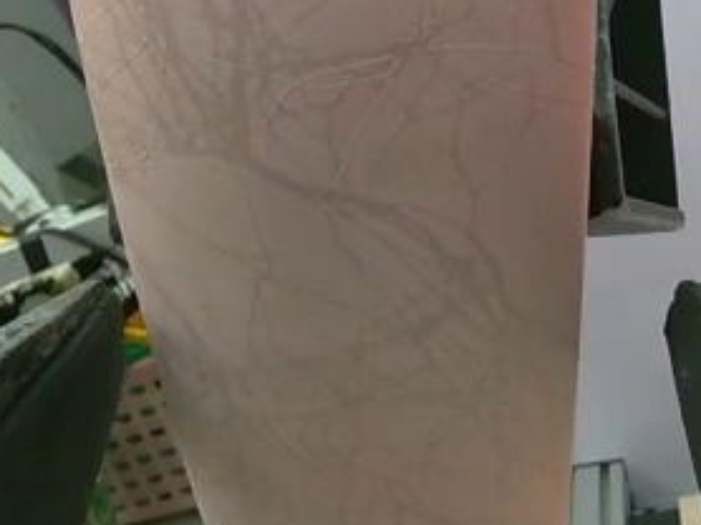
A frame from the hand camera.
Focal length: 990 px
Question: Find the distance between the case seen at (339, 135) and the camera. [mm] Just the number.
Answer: 112

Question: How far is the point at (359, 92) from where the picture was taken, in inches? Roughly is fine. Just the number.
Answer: 4

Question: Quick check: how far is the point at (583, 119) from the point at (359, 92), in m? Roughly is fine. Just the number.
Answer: 0.03

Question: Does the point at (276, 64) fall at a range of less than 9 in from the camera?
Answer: Yes

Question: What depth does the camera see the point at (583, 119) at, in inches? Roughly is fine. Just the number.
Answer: 5

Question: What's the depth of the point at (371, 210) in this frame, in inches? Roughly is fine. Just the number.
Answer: 5

